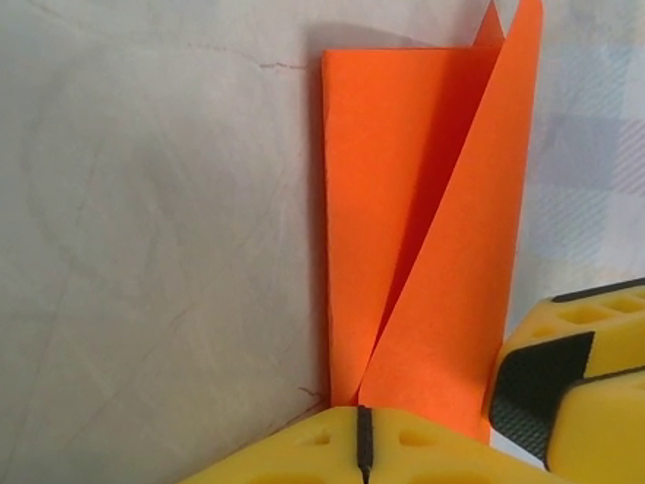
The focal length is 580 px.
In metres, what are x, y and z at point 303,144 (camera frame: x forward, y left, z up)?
(0.082, 0.003, 0.014)

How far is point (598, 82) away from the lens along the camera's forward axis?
8.69 inches

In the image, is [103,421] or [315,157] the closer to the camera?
[103,421]

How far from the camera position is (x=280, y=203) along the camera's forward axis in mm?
80

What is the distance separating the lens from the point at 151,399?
0.068 metres

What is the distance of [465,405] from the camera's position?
115 mm

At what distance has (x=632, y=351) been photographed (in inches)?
4.54

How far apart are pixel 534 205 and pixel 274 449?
12.8cm

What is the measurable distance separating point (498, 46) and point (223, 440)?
0.325 feet

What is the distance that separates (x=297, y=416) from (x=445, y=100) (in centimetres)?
6.1

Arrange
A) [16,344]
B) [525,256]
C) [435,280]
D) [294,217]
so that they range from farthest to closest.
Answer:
[525,256]
[435,280]
[294,217]
[16,344]

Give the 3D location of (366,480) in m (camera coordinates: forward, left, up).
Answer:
(0.069, -0.005, -0.028)

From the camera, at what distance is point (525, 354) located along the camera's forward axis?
109mm

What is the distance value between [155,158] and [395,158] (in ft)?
0.147

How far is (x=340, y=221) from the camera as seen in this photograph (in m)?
0.088

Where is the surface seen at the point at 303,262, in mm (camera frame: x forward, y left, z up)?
(86, 3, -3)

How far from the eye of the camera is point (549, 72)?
16.7 cm

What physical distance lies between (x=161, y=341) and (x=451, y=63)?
0.232 ft

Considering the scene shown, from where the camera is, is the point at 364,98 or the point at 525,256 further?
the point at 525,256

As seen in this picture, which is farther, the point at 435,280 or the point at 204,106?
the point at 435,280

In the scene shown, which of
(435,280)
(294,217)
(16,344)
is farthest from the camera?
(435,280)

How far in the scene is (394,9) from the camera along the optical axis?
0.309 ft
